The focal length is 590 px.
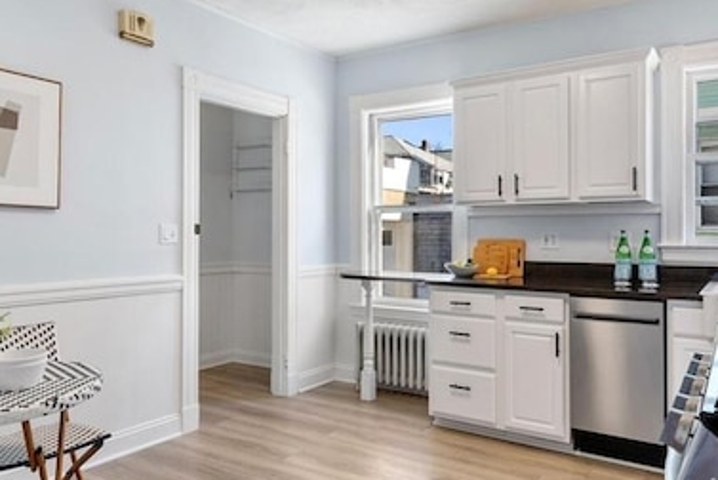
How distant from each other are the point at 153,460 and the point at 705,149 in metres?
3.62

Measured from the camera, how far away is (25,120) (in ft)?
9.47

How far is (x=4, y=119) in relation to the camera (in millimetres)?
2808

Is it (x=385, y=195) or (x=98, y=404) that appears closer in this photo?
(x=98, y=404)

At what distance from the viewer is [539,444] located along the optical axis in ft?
10.8

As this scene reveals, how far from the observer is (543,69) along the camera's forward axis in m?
3.59

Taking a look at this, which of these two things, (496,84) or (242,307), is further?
(242,307)

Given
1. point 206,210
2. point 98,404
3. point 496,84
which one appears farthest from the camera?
point 206,210

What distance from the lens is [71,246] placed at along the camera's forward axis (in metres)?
3.07

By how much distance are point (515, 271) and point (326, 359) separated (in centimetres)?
178

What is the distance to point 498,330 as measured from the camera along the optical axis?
341 centimetres

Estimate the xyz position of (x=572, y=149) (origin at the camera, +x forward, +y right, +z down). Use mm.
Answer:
(3502, 1273, -533)

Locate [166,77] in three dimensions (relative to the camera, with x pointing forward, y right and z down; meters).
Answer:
(3.58, -1.13, -0.95)

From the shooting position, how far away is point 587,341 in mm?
3136

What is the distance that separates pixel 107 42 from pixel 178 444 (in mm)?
2272

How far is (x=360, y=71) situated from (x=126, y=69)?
2000mm

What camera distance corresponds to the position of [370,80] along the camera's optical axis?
15.6 ft

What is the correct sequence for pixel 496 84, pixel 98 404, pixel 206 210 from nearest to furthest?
pixel 98 404 → pixel 496 84 → pixel 206 210

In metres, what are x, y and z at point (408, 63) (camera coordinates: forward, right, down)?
(4.58, 0.38, -1.34)

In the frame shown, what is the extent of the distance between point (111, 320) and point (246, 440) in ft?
3.41

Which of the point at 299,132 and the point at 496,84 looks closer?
the point at 496,84

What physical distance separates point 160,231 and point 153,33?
1.13m

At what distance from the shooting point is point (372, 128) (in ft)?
15.8
